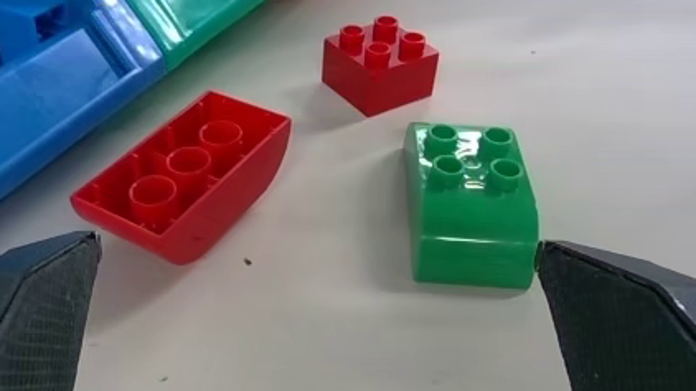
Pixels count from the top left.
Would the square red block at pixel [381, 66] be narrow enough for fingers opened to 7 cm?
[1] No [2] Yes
2
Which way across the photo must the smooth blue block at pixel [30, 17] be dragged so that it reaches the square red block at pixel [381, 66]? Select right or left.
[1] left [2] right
2
